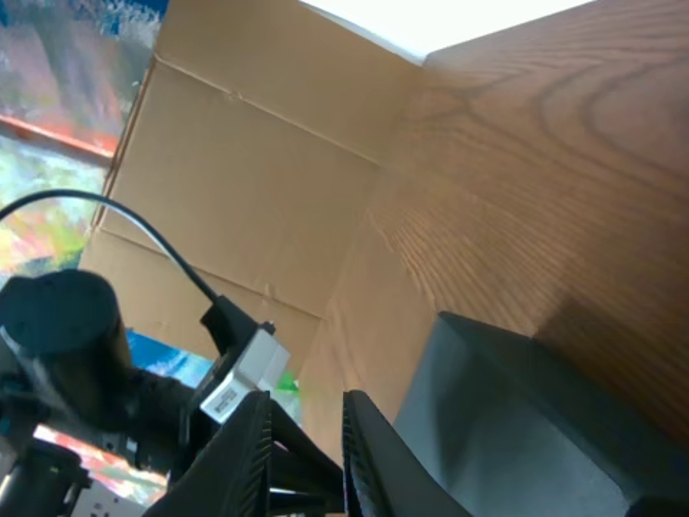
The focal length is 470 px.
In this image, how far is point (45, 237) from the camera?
1013 millimetres

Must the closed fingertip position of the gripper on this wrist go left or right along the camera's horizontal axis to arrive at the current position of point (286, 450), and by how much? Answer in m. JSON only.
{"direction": "left", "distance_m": 0.027}

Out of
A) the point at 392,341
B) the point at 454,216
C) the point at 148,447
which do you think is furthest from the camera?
the point at 392,341

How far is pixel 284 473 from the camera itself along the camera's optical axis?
0.270m

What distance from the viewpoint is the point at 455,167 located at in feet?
2.106

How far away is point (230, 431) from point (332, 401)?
0.805 metres

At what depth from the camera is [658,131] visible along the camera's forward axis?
1.090 feet

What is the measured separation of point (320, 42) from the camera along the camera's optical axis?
92.1 cm

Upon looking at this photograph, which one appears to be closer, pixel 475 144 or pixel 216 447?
pixel 216 447

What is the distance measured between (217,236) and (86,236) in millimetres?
307

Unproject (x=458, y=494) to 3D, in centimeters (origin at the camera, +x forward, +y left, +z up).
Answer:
(27.3, -6.5, -13.6)

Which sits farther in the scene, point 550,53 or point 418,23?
point 418,23

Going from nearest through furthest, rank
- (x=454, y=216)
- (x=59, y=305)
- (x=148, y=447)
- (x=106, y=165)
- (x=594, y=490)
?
(x=594, y=490) < (x=59, y=305) < (x=148, y=447) < (x=454, y=216) < (x=106, y=165)

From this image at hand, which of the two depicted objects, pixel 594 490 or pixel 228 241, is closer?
pixel 594 490

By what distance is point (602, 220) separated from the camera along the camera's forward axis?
13.98 inches

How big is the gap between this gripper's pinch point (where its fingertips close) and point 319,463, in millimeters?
207

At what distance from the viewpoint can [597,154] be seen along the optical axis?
38.2cm

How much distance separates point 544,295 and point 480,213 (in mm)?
167

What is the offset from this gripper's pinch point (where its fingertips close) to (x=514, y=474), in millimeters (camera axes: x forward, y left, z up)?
(142, -92, -72)

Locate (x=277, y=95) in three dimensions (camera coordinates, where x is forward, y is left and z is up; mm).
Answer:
(944, 138, 334)

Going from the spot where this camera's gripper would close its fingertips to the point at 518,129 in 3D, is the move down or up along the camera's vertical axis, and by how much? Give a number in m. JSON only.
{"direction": "up", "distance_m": 0.171}

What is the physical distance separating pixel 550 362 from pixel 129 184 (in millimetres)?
905

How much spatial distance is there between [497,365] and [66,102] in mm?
1008

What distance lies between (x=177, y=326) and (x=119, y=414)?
33.99 inches

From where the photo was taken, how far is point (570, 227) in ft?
1.268

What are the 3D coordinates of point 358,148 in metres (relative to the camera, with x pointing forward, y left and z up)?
(0.997, -0.027, 0.234)

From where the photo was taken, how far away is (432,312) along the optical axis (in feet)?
1.868
